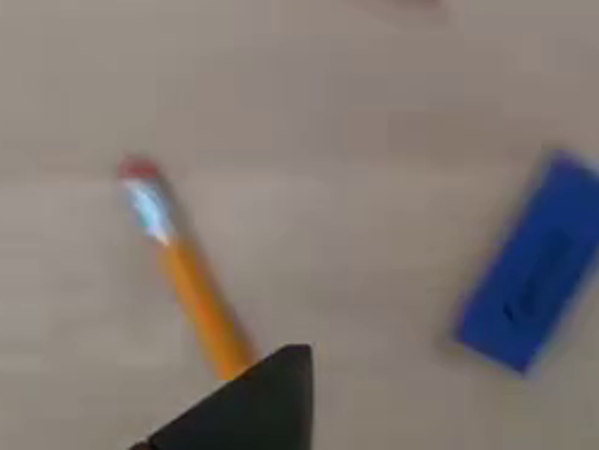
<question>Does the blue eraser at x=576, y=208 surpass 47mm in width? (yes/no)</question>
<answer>no</answer>
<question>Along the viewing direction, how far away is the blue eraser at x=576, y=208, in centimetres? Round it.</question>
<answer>Roughly 18cm.</answer>
